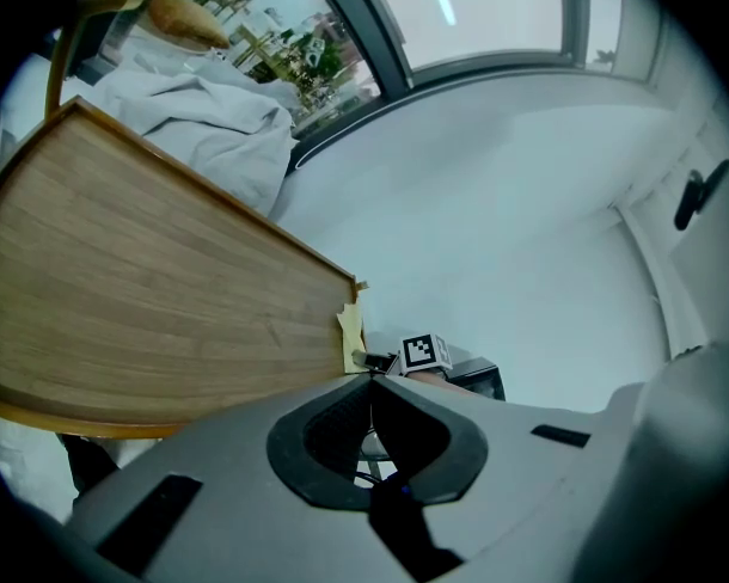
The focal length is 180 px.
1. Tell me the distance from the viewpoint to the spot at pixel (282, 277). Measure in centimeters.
Maybe 29.0 centimeters.
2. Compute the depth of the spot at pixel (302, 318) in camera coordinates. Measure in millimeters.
That's 307 millimeters.
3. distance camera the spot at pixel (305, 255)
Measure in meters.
That's 0.357 meters.
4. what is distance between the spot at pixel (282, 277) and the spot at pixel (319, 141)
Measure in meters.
Straight line: 0.525 meters.
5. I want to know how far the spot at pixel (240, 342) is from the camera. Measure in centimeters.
Depth: 19.5 centimeters.
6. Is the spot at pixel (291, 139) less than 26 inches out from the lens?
yes
